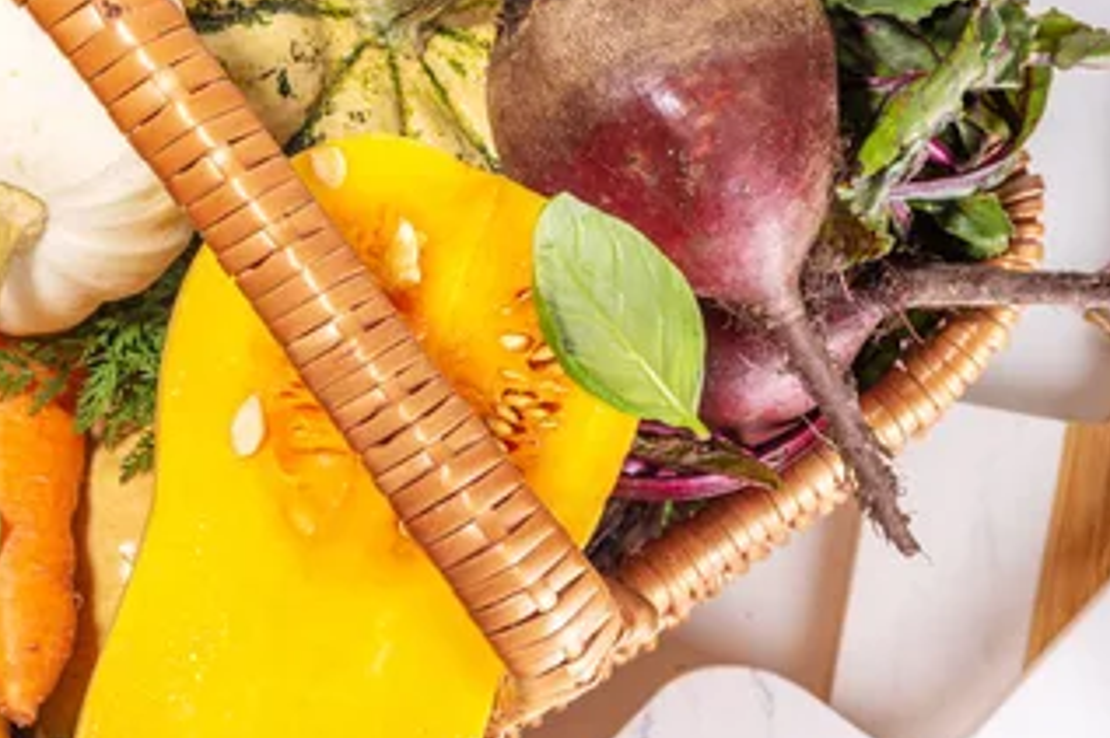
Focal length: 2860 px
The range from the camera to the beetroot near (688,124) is 64.3 cm.
